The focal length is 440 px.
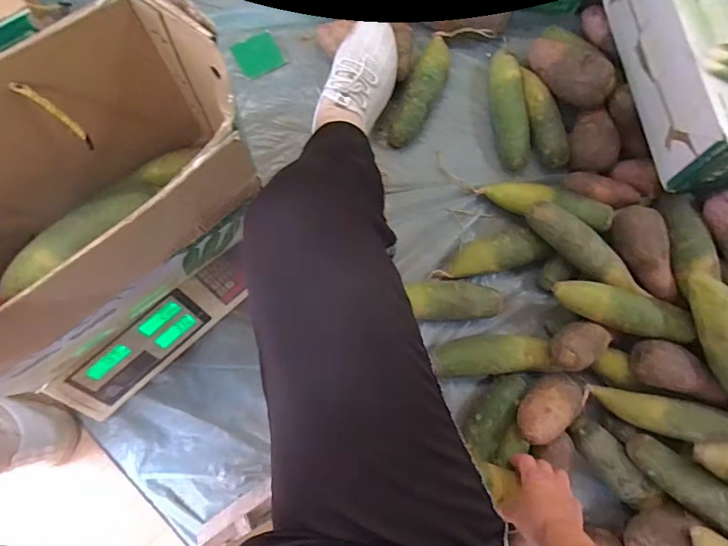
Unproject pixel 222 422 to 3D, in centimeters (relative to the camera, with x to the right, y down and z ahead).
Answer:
(-21.3, 22.5, 66.6)

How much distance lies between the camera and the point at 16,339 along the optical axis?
0.34 m

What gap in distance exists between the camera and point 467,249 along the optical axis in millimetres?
709

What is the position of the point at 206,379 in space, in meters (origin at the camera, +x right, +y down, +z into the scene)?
(-0.236, 0.160, 0.664)

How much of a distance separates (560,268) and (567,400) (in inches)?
8.02

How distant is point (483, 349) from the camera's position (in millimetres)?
664

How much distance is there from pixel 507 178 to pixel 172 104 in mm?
536

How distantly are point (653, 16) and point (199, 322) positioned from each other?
0.76 m

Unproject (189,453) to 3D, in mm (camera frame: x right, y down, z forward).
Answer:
(-253, 261, 641)

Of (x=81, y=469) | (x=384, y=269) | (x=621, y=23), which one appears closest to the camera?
(x=384, y=269)

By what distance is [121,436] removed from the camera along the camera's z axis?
2.089 ft

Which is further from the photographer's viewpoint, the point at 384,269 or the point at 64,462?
the point at 64,462

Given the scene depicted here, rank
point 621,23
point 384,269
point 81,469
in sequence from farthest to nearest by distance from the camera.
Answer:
point 621,23 → point 81,469 → point 384,269

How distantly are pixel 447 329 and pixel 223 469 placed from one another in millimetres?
390

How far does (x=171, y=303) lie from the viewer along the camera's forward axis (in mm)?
598

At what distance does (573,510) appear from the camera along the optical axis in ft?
1.73

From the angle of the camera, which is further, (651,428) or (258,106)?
(258,106)

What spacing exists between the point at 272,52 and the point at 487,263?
1.613ft

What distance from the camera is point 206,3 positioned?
69.8 cm

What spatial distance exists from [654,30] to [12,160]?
0.78 m

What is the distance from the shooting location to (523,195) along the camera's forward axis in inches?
27.35

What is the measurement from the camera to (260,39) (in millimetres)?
726
